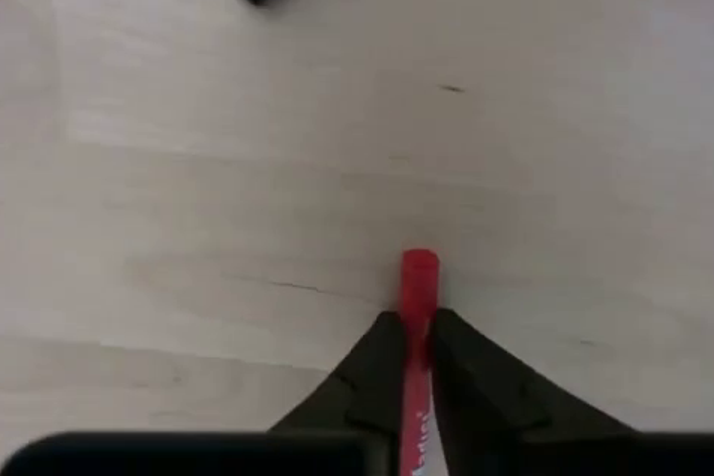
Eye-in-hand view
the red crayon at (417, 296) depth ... 10.2 centimetres
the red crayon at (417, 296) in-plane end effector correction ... right: 0.0 centimetres and up: 1.0 centimetres
